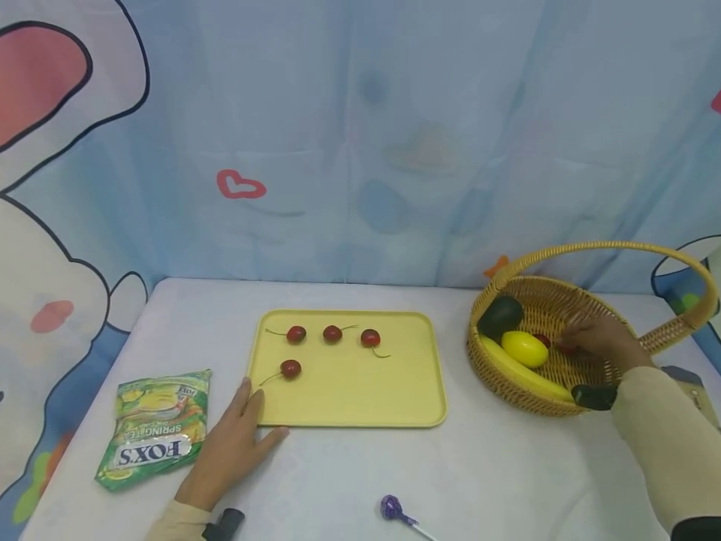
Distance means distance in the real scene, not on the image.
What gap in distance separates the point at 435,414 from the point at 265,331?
0.317 m

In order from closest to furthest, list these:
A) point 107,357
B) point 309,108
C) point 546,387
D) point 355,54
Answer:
point 355,54
point 309,108
point 546,387
point 107,357

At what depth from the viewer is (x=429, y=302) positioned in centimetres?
71.7

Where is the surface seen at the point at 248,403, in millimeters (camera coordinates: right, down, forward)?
(-158, 209, 518)

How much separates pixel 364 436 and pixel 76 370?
435 mm

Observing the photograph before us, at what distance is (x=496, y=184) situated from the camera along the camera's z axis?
54.0 cm

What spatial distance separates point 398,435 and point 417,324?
20.4cm

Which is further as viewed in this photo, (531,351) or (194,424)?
(531,351)

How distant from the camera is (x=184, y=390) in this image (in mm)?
542

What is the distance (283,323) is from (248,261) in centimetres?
15.1

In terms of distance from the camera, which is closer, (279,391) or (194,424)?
(194,424)

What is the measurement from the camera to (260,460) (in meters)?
0.478

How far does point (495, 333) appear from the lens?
621mm

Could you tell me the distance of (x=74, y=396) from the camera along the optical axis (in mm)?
529

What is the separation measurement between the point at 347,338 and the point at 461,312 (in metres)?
0.224

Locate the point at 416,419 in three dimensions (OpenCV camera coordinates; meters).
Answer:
(0.084, 0.246, 0.551)

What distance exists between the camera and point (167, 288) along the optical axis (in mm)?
705

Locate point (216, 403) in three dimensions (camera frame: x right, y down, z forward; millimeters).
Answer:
(-218, 224, 556)

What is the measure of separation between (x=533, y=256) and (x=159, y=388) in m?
0.557

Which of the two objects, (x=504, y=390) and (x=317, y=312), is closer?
(x=504, y=390)

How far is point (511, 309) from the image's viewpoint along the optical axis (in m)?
0.624

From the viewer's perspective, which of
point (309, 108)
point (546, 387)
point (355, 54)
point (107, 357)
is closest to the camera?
point (355, 54)

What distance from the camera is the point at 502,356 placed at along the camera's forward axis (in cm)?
56.5
